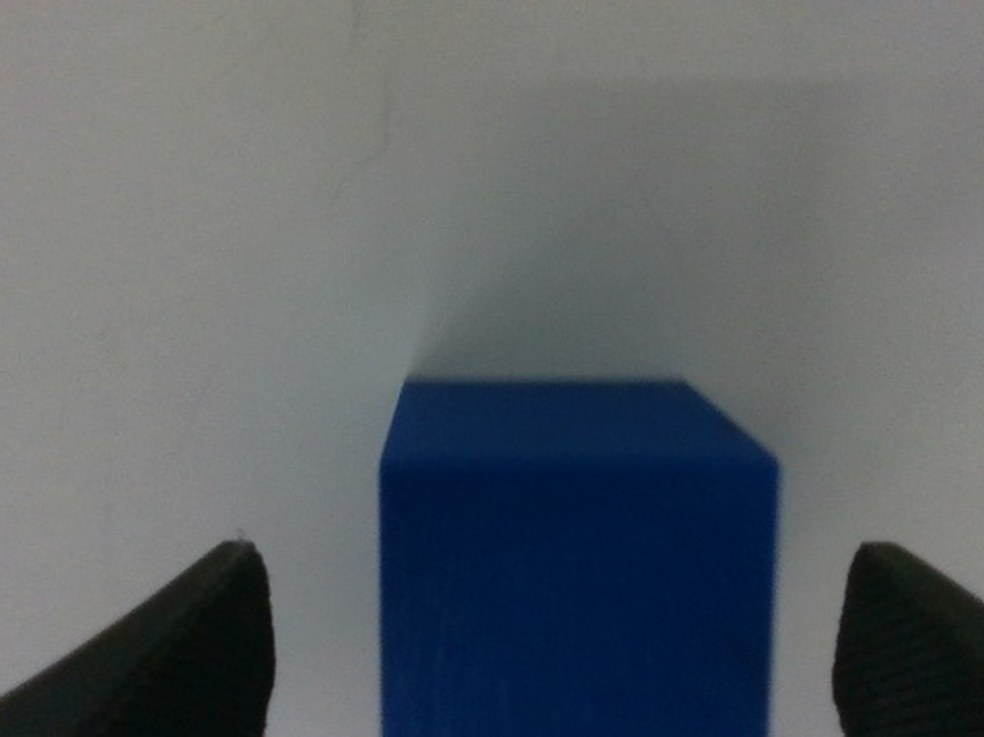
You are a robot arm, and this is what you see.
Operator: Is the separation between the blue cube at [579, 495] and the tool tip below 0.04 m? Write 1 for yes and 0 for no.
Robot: 1
